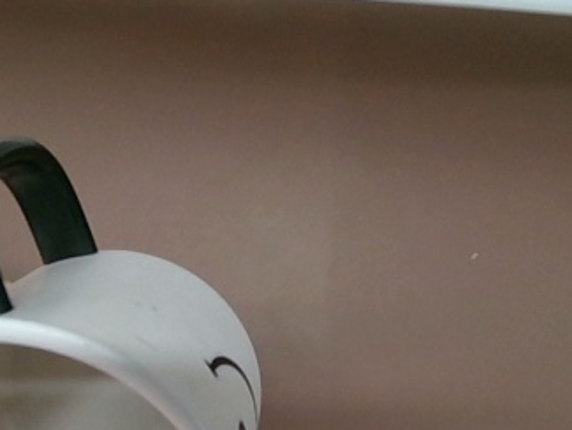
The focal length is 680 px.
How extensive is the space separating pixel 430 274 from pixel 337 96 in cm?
14.8

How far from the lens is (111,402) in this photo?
218mm

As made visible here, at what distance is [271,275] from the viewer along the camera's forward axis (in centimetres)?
48.3

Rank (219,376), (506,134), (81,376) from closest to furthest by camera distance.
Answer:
(219,376) < (81,376) < (506,134)

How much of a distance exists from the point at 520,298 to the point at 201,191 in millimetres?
246

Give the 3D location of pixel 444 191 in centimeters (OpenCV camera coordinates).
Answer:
(11.7, -1.7, 50.6)

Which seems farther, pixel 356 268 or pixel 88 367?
pixel 356 268

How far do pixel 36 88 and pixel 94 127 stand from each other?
0.05m

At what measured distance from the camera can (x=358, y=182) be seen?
0.50 meters

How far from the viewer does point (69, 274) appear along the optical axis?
0.16m

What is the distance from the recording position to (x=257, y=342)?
47.4 centimetres

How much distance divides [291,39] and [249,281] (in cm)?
18.2

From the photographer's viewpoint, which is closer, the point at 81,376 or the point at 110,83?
the point at 81,376

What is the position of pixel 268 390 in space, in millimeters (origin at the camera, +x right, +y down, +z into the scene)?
(-12, 121, 470)

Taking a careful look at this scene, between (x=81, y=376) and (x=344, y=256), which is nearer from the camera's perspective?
(x=81, y=376)

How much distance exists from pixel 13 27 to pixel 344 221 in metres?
0.28

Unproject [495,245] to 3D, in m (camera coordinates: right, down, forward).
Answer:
(0.155, 0.023, 0.505)

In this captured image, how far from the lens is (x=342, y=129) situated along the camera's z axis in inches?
19.86

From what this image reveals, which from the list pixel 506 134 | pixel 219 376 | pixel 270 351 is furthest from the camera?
pixel 506 134

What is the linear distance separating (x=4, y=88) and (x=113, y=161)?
0.09 metres

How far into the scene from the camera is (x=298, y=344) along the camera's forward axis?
1.567 ft

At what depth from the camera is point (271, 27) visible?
1.673ft

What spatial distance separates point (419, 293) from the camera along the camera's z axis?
19.39 inches
